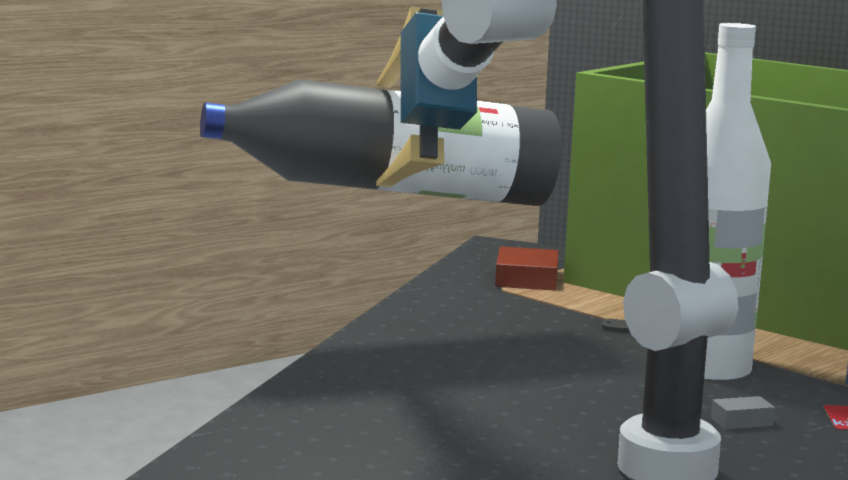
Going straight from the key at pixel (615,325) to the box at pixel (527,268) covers 0.15 meters.
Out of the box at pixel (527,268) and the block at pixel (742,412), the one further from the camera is the box.
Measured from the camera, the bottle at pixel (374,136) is 1.31 meters away.
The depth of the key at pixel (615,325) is 1.46 meters.
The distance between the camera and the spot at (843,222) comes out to 1.40 meters.
